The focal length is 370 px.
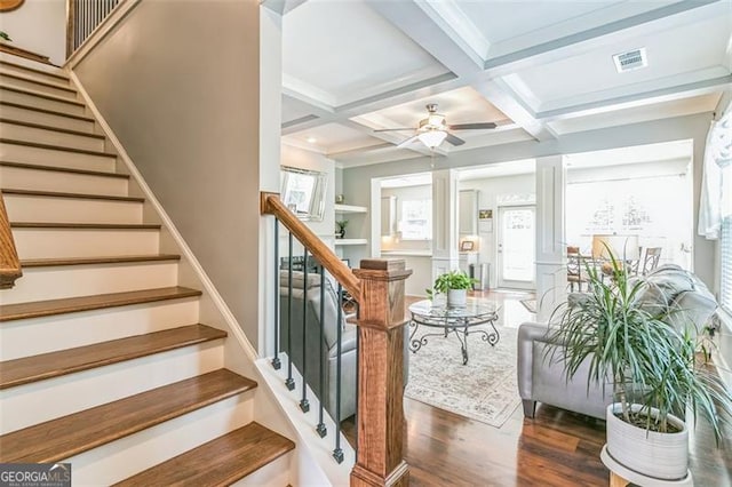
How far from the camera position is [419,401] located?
2.74 meters

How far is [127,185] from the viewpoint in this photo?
266 cm

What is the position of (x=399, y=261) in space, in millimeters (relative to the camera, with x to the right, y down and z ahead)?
(117, 62, 1282)

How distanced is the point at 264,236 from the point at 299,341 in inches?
38.6

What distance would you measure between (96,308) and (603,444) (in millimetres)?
2798

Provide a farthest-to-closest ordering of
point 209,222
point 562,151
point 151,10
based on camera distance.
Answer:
point 562,151
point 151,10
point 209,222

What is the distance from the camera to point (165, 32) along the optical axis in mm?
2350

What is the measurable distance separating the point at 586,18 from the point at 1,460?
147 inches

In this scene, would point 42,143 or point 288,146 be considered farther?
point 288,146

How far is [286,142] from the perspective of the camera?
593cm

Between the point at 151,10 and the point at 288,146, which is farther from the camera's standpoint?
the point at 288,146

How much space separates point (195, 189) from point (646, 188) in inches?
324

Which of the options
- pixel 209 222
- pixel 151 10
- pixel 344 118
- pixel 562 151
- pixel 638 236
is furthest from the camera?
pixel 638 236

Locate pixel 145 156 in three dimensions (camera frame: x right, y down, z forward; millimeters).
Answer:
(-1518, -603, 2547)

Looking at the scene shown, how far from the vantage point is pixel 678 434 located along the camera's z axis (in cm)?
151

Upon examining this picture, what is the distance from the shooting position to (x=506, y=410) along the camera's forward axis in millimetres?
2617

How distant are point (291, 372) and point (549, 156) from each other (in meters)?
5.07

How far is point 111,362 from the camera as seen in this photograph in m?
1.43

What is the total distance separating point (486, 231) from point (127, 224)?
8.02m

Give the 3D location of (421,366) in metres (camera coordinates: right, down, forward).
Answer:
(0.52, 1.15, 3.46)

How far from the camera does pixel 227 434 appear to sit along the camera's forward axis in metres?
1.56

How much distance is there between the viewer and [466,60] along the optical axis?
2.89 m
